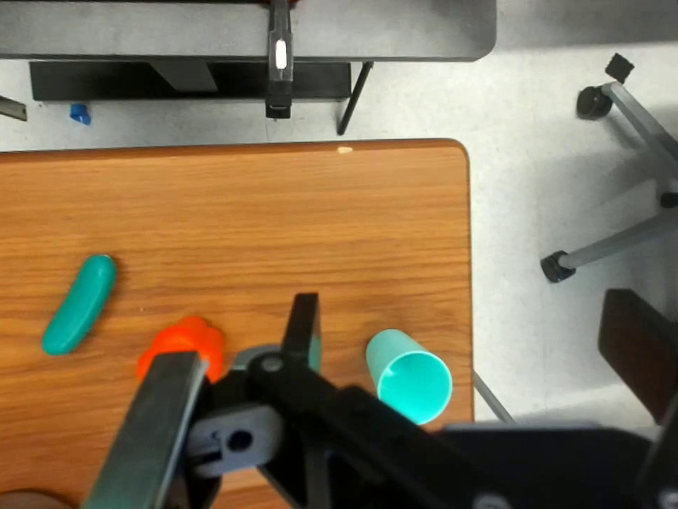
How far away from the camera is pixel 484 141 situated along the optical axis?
1123mm

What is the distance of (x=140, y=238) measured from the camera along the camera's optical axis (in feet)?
1.172

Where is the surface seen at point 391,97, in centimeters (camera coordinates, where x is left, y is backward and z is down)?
(-11.1, -108.4, -32.9)

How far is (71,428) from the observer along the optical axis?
1.212 feet

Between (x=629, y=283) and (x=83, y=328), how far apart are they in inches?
48.31

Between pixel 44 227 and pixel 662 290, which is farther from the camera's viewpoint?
pixel 662 290

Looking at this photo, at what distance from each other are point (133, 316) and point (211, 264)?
6.3 cm

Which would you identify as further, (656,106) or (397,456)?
(656,106)

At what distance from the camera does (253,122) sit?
1044 millimetres

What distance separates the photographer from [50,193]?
1.135ft

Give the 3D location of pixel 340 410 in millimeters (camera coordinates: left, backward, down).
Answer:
(0, -88, 27)

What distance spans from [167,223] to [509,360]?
1028 mm

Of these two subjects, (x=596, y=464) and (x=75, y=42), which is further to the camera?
(x=75, y=42)

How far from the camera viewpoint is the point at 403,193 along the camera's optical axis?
0.376 metres

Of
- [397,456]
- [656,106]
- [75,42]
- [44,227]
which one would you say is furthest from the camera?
[656,106]

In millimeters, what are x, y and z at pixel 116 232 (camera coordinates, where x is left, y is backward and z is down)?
(147, -355, -15)

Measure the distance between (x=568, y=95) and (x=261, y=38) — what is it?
96.4cm

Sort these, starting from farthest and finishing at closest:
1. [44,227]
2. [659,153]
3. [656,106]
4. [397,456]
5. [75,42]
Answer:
[656,106], [659,153], [75,42], [44,227], [397,456]

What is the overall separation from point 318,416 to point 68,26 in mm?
388

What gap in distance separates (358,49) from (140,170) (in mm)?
183

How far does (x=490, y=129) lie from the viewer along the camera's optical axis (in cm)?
112.1

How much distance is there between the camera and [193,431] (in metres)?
0.101

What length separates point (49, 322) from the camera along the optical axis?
14.09 inches
